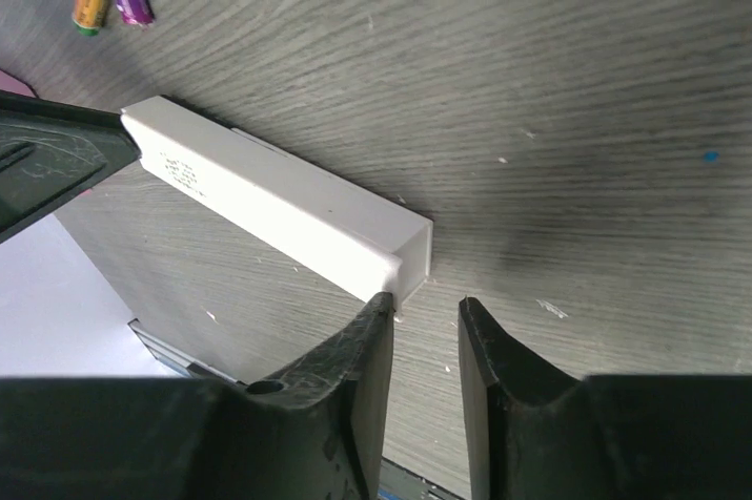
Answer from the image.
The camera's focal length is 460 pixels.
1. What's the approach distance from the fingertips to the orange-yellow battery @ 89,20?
12.2 centimetres
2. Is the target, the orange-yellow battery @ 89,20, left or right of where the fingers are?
left
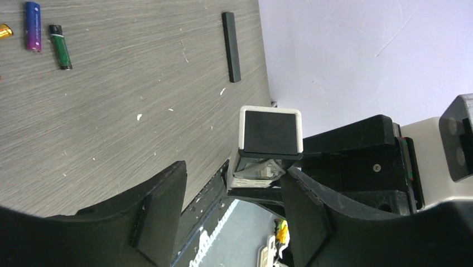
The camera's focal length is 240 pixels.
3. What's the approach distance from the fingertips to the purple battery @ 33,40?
12.5 centimetres
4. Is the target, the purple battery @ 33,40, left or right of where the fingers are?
left
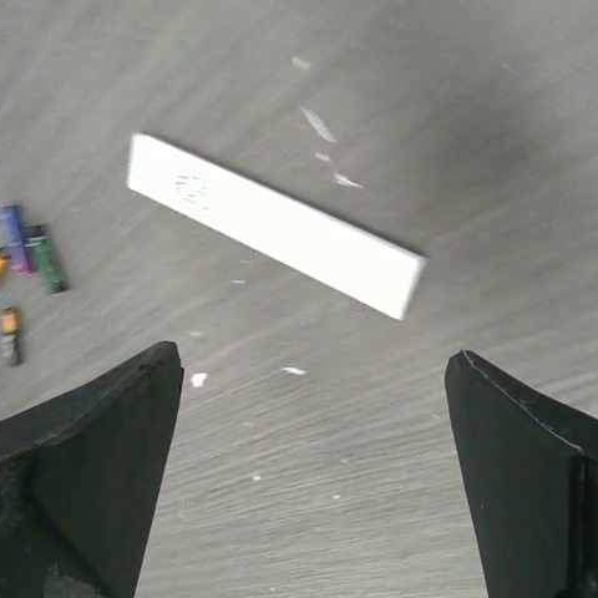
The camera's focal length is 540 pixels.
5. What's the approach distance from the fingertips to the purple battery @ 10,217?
16.2 centimetres
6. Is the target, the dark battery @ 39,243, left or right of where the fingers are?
left
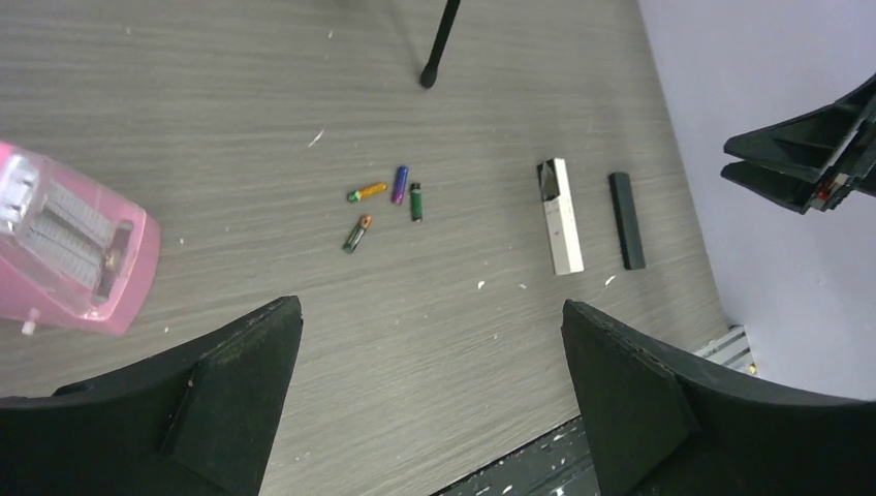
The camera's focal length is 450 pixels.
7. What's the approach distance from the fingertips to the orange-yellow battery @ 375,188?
26.6 centimetres
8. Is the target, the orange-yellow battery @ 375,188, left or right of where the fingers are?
left
